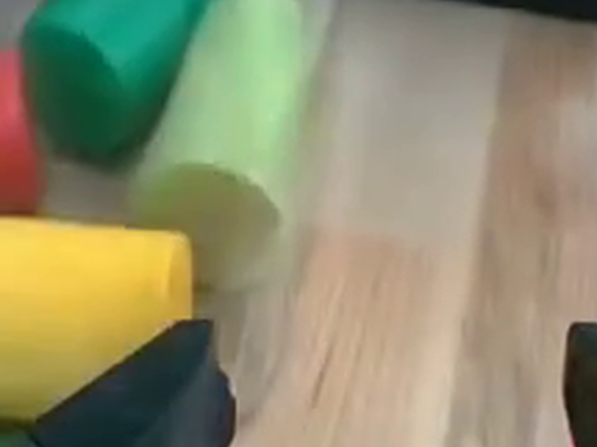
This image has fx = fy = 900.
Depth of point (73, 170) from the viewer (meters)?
Approx. 0.186 m
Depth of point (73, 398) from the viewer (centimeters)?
Approx. 8.3 cm
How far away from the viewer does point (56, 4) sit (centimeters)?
Approx. 17.9 cm
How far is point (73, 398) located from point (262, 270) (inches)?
Approx. 3.0 in
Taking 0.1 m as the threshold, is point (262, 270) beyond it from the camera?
Yes
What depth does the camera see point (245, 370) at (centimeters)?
Approx. 15.4 cm
